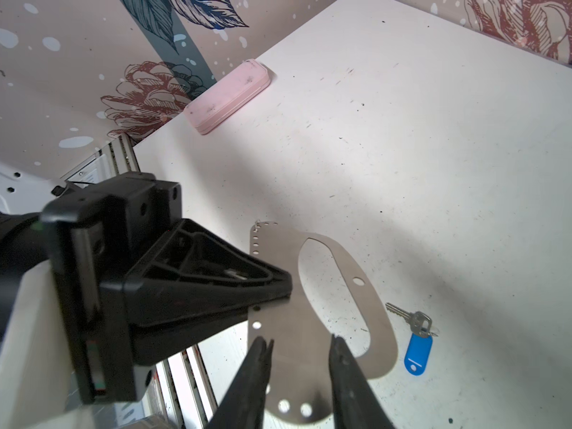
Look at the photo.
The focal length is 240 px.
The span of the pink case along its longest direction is 206 mm.
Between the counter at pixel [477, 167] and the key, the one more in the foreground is the key.
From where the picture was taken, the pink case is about 537 mm away.
